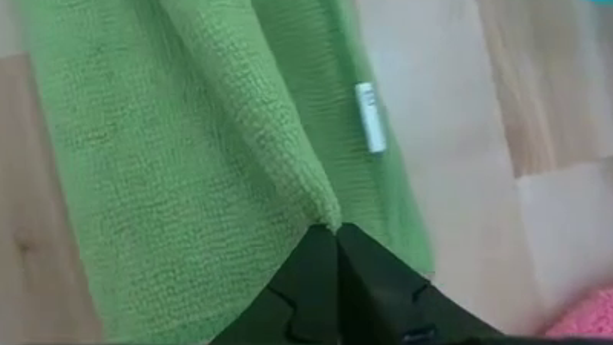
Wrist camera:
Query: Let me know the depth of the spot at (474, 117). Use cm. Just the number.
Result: 17.9
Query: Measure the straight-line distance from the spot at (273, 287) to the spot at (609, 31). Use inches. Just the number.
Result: 7.0
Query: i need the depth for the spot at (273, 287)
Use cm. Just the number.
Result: 7.5
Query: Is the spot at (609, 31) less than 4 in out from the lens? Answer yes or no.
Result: no
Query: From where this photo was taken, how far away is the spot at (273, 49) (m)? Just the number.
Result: 0.159
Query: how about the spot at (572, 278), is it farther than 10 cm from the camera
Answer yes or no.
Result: yes
